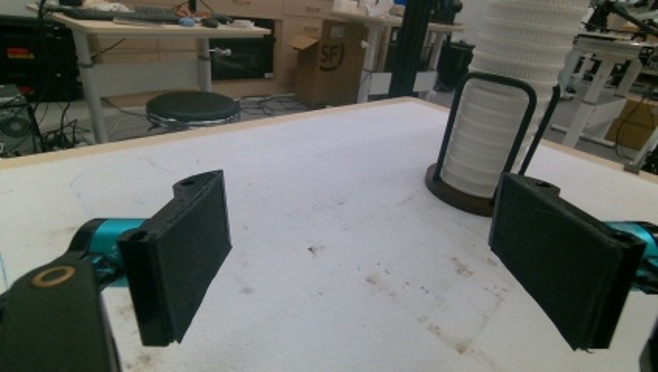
1. In the actual world, the spot at (606, 143) is how far from the spot at (50, 89) (cm)?
418.3
2. In the actual world, the spot at (412, 183) is how far from the spot at (326, 143) (cm)?
13.2
3. In the actual world, the spot at (135, 134) is how far from the spot at (486, 180) (cm)?
201.0
4. Is the spot at (326, 143) more distant from the camera than 80 cm? Reply YES or NO.
NO
5. Depth estimate for the spot at (135, 134), please. In cm, please.
188.5
6. Please report the distance between the lens and the spot at (606, 143). In cm, please.
285.9
